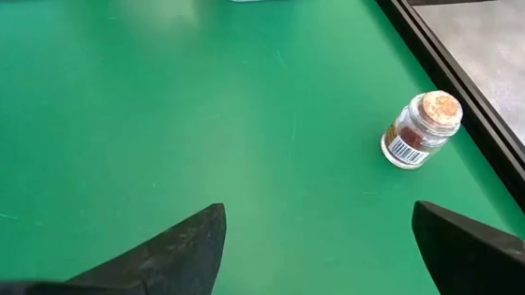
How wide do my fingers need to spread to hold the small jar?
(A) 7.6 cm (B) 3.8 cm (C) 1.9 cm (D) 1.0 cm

(B)

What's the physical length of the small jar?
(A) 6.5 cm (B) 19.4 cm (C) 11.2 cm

(A)

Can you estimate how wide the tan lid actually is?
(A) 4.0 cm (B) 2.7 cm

(B)

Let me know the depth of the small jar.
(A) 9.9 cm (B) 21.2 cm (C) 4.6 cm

(B)

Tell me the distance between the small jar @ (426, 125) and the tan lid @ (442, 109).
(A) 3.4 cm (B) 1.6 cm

(B)

